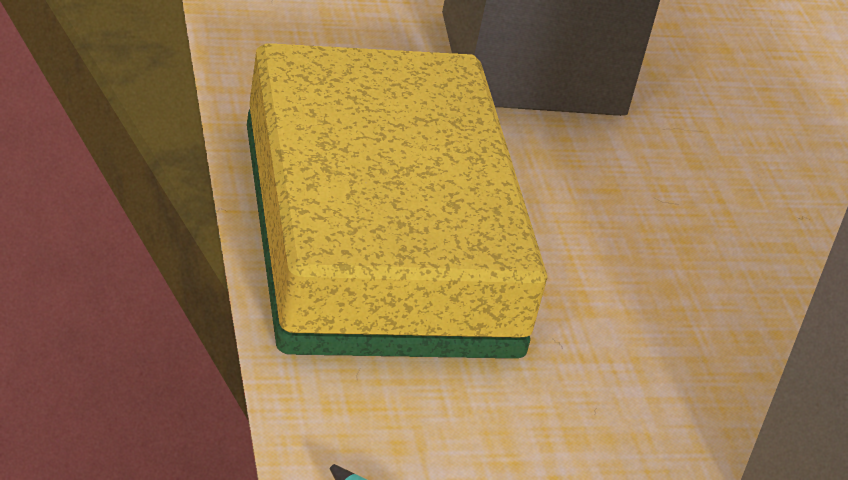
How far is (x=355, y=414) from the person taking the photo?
1.372 ft

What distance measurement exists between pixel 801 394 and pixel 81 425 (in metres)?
1.29

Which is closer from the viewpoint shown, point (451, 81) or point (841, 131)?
point (451, 81)

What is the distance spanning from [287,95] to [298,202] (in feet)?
0.14

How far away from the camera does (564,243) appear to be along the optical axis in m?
0.48

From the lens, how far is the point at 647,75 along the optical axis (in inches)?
21.76

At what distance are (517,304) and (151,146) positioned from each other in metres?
0.12

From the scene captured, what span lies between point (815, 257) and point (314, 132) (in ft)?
0.47

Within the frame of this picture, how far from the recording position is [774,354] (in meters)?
0.46

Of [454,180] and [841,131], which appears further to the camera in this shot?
[841,131]

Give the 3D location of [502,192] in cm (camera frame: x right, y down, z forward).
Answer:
(1.9, -1.2, 44.8)

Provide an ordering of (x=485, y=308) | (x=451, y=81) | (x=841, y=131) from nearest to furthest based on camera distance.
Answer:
(x=485, y=308) < (x=451, y=81) < (x=841, y=131)

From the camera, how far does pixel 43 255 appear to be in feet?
5.87

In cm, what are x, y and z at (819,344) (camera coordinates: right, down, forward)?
(8.2, 2.2, 38.3)

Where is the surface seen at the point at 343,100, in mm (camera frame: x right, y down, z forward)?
(-21, -36, 468)

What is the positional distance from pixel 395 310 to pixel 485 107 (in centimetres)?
7.5

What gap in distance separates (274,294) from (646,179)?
12.5 cm

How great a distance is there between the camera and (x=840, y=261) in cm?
37.1

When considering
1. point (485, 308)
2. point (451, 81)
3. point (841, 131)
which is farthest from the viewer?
point (841, 131)

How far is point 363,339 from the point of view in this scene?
0.43m

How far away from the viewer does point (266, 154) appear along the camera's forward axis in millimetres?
457

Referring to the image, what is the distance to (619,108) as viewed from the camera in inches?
20.84
